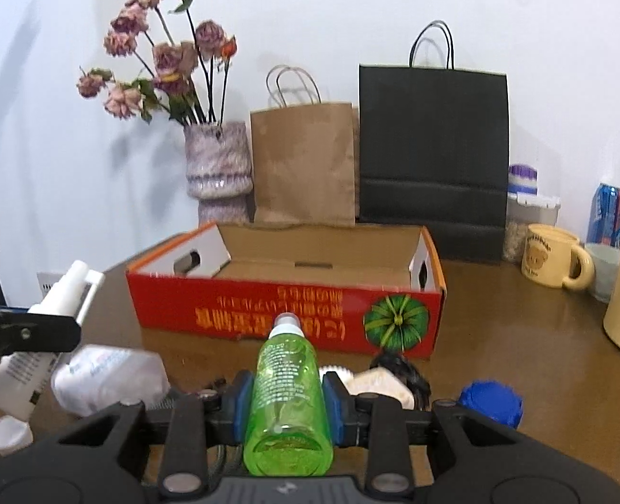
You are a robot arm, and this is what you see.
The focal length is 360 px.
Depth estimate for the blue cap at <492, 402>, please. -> 8.7 inches
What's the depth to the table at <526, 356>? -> 11.8 inches
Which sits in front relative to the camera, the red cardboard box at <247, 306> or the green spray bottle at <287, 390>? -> the green spray bottle
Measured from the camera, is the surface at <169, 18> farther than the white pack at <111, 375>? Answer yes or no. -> yes
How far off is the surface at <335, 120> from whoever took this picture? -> 24.4 inches
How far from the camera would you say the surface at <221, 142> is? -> 24.6 inches
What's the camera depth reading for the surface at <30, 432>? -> 7.4 inches
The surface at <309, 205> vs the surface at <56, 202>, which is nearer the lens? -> the surface at <309, 205>
